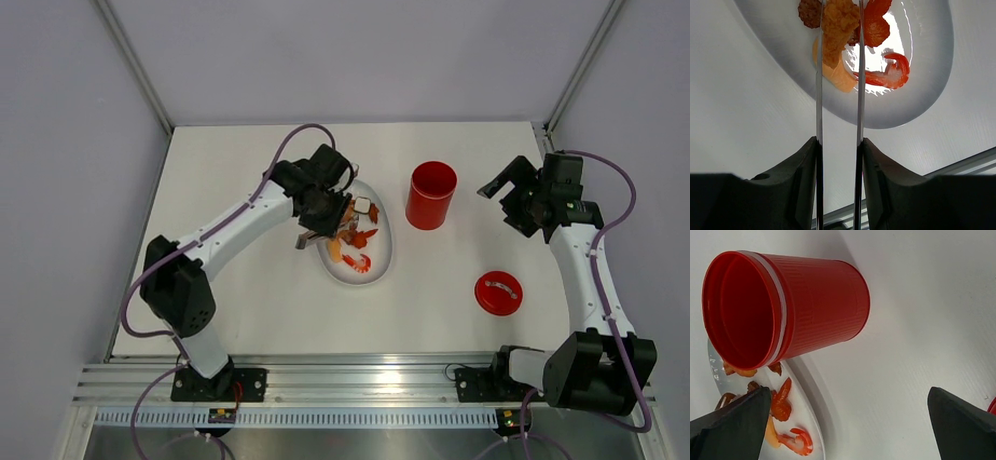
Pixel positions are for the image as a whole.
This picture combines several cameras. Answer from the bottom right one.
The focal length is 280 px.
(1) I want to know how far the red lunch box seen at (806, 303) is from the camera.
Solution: Approximately 245 mm
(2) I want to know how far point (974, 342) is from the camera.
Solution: Approximately 280 mm
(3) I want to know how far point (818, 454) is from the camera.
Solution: Approximately 427 mm
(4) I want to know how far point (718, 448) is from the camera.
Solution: Approximately 92 mm
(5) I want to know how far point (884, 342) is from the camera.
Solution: Approximately 339 mm
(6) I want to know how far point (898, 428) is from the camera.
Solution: Approximately 351 mm
